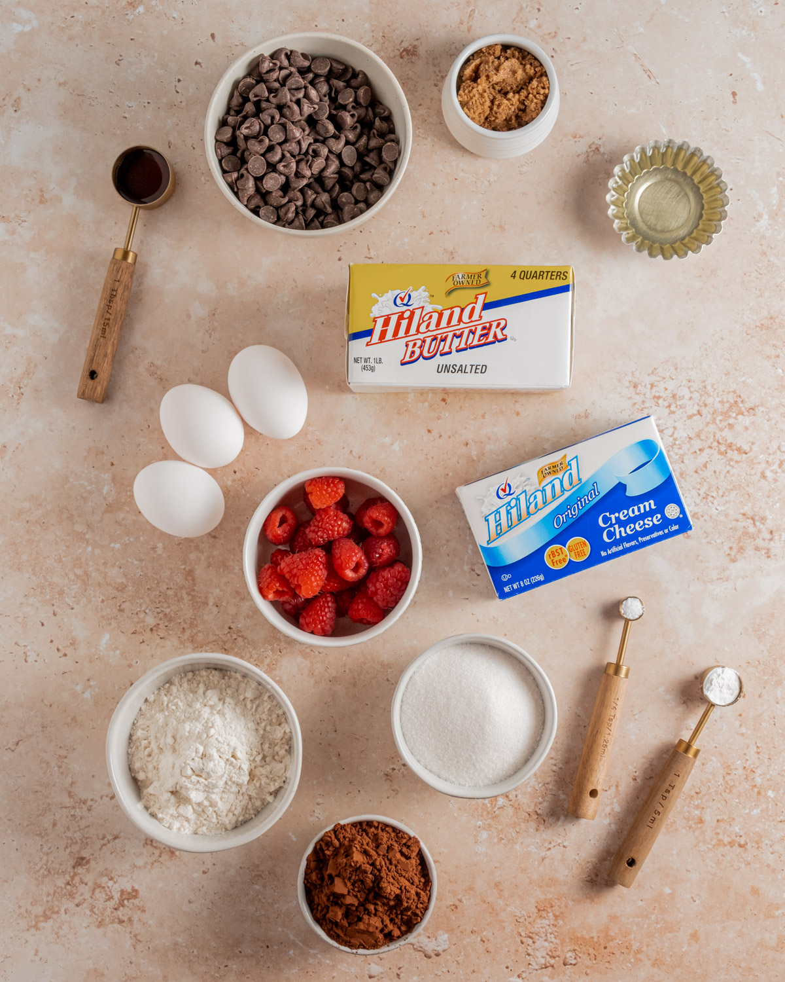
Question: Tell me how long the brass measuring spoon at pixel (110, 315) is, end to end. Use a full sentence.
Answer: Tip to tip, the brass measuring spoon at pixel (110, 315) measures about 15.2 centimetres.

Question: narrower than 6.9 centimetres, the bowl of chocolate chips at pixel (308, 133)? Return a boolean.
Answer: false

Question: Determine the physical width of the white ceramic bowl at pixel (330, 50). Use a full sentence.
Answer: The width across the white ceramic bowl at pixel (330, 50) works out to 11.4 centimetres.

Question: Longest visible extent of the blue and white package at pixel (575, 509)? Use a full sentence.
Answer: The object referred to as the blue and white package at pixel (575, 509) is roughly 11.4 centimetres long.

